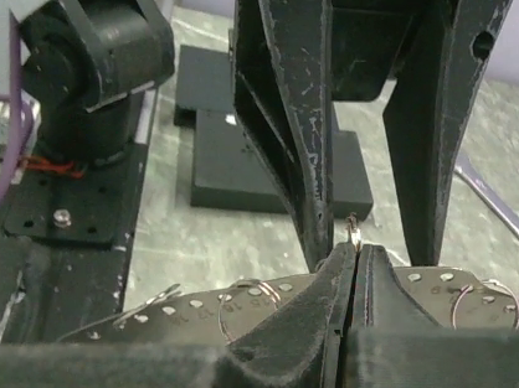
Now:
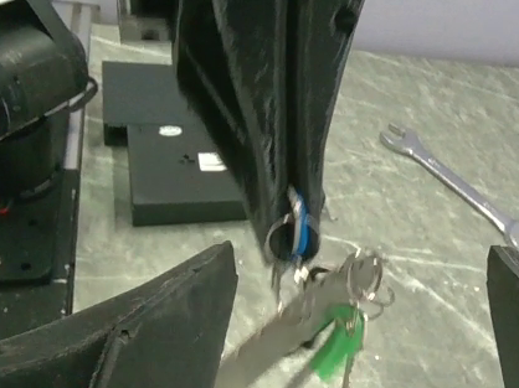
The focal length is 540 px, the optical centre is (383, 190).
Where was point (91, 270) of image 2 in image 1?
[148, 242]
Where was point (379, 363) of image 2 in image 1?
hidden
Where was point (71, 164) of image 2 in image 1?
[141, 138]
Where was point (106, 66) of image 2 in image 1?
[183, 49]
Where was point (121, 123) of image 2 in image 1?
[191, 106]
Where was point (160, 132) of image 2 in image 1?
[227, 119]
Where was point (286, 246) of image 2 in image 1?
moved
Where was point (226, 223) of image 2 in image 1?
[276, 216]
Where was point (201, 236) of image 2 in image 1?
[253, 224]
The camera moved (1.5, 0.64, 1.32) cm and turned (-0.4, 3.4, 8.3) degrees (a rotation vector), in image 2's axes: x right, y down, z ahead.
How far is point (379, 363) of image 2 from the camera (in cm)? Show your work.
In image 1: hidden, so can't triangulate
Depth by eye ≈ 40.4 cm
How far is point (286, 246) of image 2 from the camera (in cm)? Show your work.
In image 1: it moved, so can't triangulate
Depth by eye ≈ 17.4 cm
